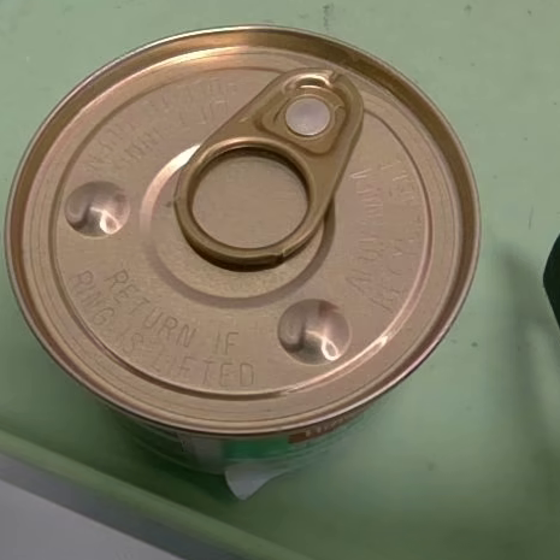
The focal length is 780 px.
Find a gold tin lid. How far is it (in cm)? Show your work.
Position in the image: (243, 229)
Endpoints: (7, 240), (478, 221)
Apparent size = sqrt((478 - 7)^2 + (240 - 221)^2) = 471 px
Physical size: about 6.4 cm
Depth = focal length * physical size / apparent size = 780 * 6.4 / 471 = 10.6 cm
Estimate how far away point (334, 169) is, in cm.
10.5
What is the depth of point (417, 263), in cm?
10.3
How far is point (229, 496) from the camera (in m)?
0.13
